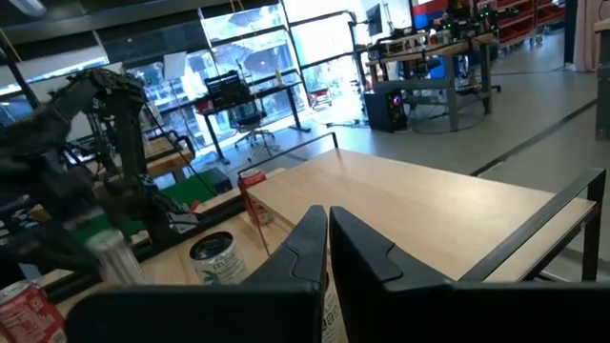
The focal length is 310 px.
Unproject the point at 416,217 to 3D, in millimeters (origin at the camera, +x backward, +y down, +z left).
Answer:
(-298, 47, -110)

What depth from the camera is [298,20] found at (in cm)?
438.3

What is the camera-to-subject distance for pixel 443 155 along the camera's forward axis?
8.657 feet

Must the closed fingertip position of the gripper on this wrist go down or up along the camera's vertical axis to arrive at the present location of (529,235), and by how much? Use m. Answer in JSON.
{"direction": "down", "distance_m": 0.031}

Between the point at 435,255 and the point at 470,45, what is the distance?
3.663 meters

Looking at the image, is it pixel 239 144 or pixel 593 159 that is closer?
pixel 593 159

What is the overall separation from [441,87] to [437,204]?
10.976ft

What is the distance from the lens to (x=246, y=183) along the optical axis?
626mm

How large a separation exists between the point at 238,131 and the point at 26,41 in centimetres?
232.0

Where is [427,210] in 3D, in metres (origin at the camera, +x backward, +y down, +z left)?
(-0.305, 0.041, -0.123)

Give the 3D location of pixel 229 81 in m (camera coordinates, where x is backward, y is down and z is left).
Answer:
(-3.663, -1.035, 0.873)

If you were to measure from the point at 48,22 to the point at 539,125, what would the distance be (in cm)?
492.0

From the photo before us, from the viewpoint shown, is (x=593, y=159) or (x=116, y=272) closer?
(x=116, y=272)

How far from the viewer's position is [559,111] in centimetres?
289.7

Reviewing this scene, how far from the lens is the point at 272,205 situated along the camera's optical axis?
1.352ft

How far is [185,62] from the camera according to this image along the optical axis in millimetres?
3653

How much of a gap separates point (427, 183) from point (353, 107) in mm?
4367

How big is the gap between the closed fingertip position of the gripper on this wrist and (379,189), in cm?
26.8

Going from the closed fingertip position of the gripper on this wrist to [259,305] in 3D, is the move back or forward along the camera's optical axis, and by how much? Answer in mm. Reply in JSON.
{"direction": "back", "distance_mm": 75}

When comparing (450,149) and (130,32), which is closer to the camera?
(450,149)

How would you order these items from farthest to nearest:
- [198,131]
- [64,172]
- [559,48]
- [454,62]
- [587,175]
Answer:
[559,48], [198,131], [454,62], [64,172], [587,175]

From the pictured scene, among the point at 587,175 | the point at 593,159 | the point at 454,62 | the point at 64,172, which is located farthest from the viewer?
the point at 454,62

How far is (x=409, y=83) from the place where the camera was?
135.31 inches

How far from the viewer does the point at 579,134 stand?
239.9 cm

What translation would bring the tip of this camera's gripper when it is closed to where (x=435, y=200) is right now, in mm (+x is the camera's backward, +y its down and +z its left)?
(-206, 14, -125)

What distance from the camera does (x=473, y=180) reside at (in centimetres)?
33.2

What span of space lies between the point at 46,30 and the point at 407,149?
3.895 meters
